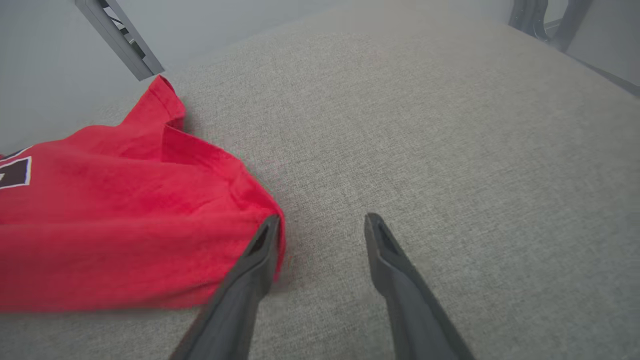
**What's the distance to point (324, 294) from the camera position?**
Roughly 12.4 centimetres from the viewpoint.

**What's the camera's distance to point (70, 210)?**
The camera is 15.7 centimetres from point (70, 210).

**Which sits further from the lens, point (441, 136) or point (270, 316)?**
Point (441, 136) sits farther back.

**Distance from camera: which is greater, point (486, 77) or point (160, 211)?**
Point (486, 77) sits farther back.

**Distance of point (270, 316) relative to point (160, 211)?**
Around 9.7 centimetres.

